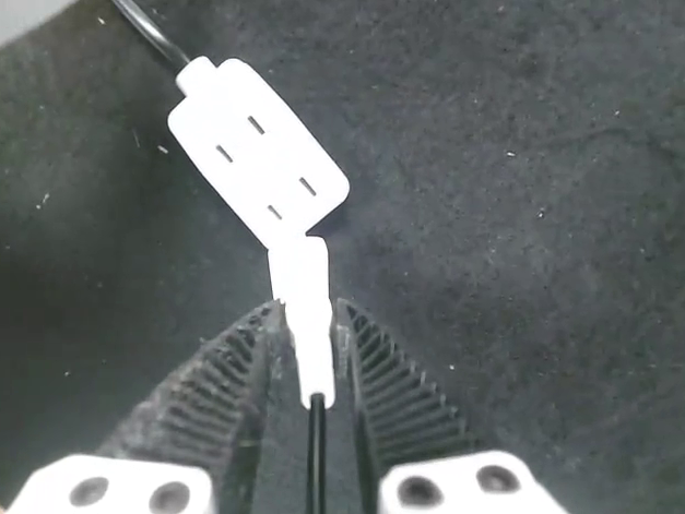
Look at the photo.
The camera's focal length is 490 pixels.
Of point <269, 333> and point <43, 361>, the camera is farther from point <43, 361>.
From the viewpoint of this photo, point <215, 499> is seven centimetres away.
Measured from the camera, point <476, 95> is fifteen centimetres away.
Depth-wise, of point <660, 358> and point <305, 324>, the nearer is point <305, 324>.
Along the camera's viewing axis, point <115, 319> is seventeen centimetres out.
